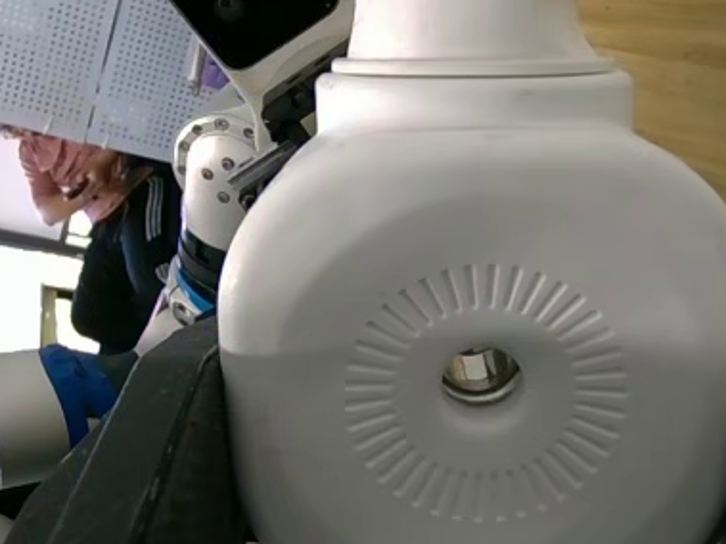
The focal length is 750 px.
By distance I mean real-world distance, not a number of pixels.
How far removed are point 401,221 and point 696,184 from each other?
0.031 meters

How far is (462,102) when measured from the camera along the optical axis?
7.5cm

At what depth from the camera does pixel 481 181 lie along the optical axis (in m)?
0.072

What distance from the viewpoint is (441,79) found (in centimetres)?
7.5

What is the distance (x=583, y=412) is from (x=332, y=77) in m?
0.046

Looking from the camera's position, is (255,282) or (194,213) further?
(194,213)

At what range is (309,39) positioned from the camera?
22.7 cm

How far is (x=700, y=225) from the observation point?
0.073 meters

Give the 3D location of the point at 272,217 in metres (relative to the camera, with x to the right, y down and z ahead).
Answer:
(-0.009, -0.006, 0.076)

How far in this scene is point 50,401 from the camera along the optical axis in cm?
36.0

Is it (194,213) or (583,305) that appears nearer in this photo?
(583,305)

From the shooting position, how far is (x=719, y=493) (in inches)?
3.18

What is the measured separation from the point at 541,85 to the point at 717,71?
0.344 meters

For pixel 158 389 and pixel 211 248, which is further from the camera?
pixel 211 248

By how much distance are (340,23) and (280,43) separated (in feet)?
0.062

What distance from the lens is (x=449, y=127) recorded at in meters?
0.076

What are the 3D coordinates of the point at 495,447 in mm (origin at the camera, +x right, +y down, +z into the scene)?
(14, 19, 81)

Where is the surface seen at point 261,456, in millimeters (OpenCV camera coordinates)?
(-11, 20, 82)

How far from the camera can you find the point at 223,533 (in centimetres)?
8.2

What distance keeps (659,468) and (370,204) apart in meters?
0.042

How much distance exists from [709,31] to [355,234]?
1.218 feet
